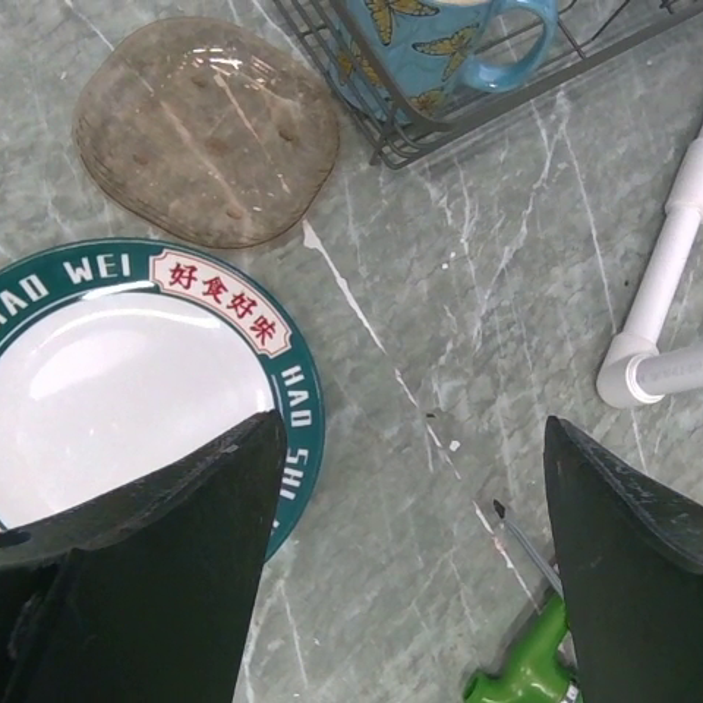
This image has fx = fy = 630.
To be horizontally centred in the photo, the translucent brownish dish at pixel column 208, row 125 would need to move right.
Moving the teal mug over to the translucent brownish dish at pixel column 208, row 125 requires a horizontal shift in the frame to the left.
